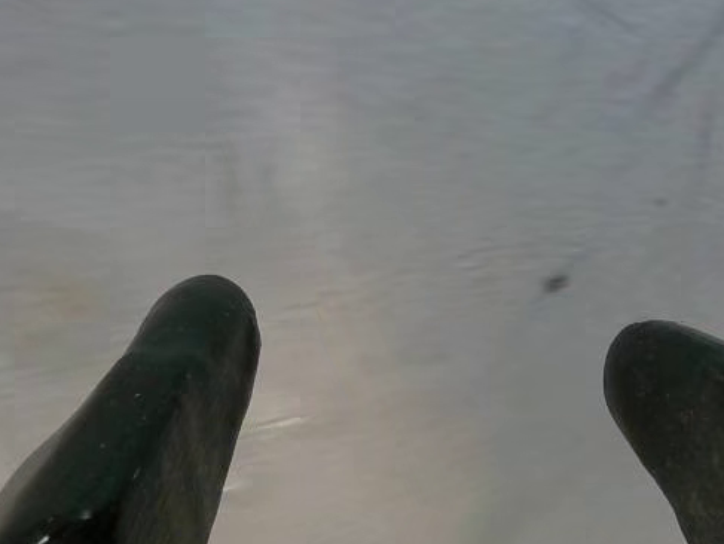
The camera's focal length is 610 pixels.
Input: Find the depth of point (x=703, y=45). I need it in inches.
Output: Approximately 7.0 in.
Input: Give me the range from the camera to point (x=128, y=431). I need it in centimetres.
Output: It's roughly 6.3 cm from the lens.
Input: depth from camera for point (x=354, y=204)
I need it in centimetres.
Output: About 18.4 cm from the camera.
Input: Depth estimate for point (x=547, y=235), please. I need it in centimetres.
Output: 19.9 cm from the camera.
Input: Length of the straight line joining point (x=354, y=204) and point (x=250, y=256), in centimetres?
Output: It comes to 3.5 cm.
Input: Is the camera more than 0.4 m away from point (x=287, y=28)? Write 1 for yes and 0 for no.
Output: 0
